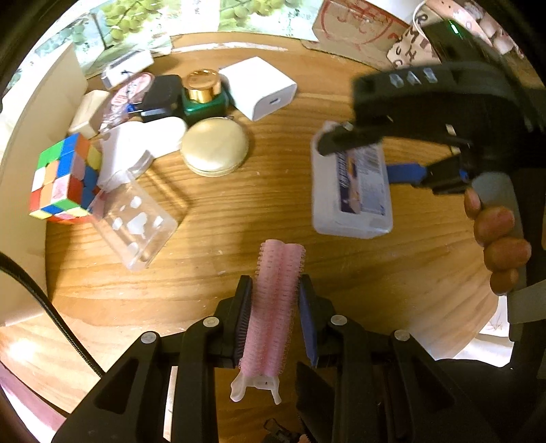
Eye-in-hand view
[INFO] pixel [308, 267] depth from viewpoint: 6 in
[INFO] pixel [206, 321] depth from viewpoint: 3 in
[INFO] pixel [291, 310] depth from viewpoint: 5 in
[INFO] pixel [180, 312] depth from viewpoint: 5 in
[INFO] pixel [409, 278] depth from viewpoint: 6 in
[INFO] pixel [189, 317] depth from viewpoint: 5 in
